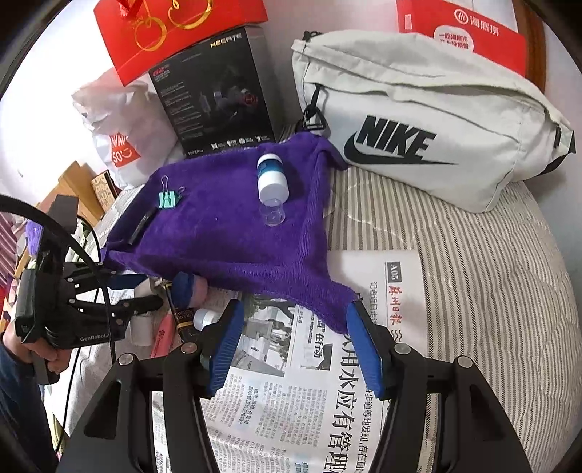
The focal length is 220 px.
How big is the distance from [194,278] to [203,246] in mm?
72

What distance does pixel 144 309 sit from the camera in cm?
19.2

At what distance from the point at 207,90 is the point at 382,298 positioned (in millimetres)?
413

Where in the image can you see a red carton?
(462,32)

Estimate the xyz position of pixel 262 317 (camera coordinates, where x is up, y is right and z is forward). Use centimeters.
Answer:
(-6.4, -3.0, 19.7)

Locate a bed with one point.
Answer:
(490, 254)

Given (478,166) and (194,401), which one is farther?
(478,166)

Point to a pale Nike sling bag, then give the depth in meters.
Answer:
(418, 120), 0.182 meters

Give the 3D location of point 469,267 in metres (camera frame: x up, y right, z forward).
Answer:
(-0.020, 0.179, 0.180)

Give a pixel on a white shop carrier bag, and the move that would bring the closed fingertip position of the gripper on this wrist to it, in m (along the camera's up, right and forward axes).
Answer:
[120, 134], offset (0.255, -0.339, 0.161)

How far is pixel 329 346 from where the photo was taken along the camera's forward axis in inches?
6.67

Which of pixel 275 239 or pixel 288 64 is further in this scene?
pixel 288 64

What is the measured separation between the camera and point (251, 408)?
5.74 inches

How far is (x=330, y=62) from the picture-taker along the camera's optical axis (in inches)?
7.99

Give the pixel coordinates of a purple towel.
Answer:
(226, 233)

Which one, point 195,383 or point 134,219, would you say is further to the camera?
point 134,219

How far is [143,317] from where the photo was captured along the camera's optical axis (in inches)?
7.64

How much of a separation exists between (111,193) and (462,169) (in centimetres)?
101.1

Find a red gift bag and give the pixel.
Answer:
[174, 28]

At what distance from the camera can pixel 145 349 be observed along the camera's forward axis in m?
0.190

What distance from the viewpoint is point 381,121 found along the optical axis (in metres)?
0.208

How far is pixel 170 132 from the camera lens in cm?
37.8

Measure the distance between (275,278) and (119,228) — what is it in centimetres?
30.8
